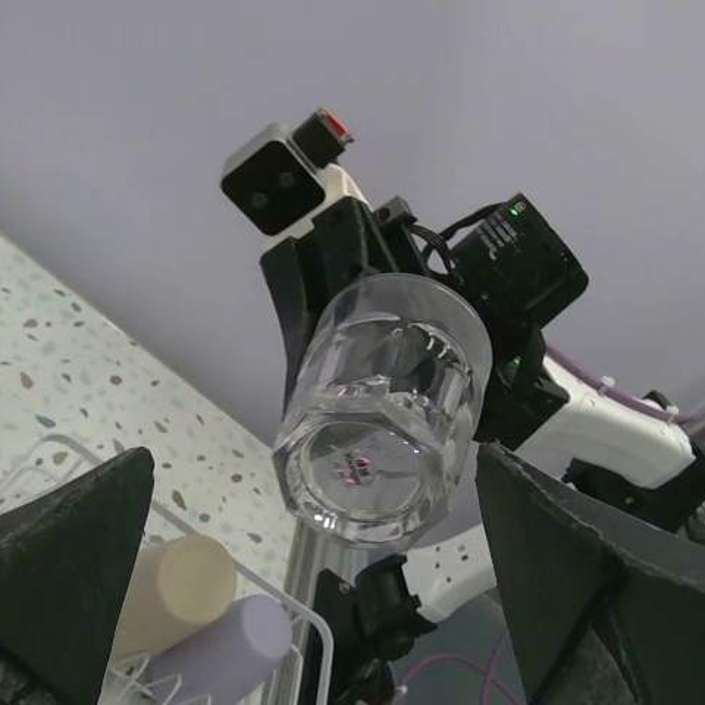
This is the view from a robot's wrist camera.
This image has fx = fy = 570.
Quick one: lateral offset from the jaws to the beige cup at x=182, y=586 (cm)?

I'd say 10.2cm to the left.

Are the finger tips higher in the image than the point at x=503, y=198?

No.

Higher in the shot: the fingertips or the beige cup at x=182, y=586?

The fingertips are higher in the shot.

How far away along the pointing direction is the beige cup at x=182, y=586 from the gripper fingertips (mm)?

60mm more.

